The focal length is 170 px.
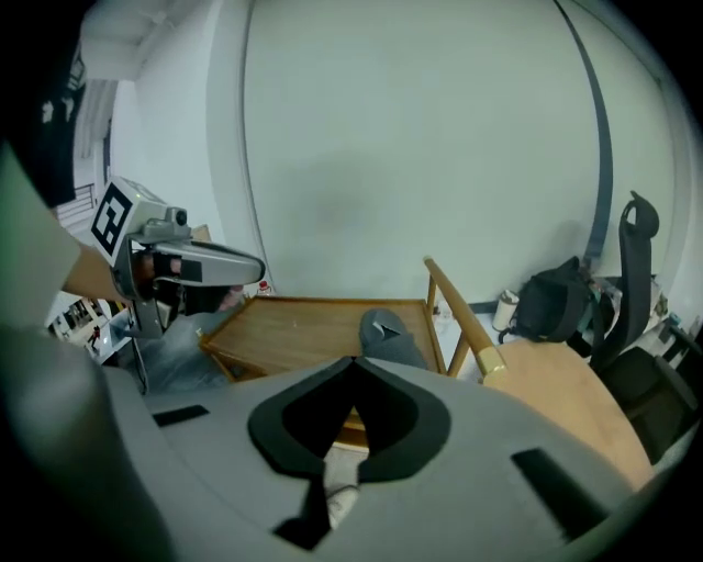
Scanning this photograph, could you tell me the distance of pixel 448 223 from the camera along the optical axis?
0.542 meters

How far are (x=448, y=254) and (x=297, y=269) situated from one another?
638mm

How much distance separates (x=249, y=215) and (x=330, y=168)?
390 mm

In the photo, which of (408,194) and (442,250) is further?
(442,250)

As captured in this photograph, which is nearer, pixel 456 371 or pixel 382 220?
pixel 456 371

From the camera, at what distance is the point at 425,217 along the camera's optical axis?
54.9cm

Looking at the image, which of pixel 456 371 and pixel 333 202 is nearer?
pixel 456 371

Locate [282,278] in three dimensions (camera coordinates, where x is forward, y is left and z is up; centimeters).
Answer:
(73.9, 32.6, -0.2)

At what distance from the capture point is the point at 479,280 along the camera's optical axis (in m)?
0.619

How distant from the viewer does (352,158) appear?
1.630ft

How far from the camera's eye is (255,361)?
345 mm

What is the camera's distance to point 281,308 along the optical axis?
547 millimetres

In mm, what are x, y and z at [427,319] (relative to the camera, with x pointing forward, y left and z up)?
(417, -205, -115)

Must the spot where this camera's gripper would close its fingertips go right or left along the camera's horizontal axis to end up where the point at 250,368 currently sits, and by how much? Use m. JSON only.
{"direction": "left", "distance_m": 0.238}

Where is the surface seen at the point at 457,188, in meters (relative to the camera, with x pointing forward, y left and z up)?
(0.483, -0.372, 0.317)

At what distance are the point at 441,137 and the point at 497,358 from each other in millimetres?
644

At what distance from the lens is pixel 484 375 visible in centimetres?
13.8

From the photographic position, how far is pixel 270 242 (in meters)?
0.669

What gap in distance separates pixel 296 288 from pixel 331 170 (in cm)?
52.4

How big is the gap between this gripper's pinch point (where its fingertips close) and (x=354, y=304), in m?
0.435

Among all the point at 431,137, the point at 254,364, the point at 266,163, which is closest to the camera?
the point at 254,364

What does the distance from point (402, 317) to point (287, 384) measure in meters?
0.427

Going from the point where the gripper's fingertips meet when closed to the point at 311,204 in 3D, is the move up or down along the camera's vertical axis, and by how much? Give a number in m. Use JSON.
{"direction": "up", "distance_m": 0.331}

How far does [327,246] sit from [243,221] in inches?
14.67

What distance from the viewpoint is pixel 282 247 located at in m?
0.673

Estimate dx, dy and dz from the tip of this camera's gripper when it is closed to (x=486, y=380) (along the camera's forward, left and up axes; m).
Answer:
(0.028, -0.155, -0.060)

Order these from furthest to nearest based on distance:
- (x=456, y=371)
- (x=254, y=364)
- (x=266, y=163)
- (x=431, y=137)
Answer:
(x=266, y=163)
(x=431, y=137)
(x=254, y=364)
(x=456, y=371)
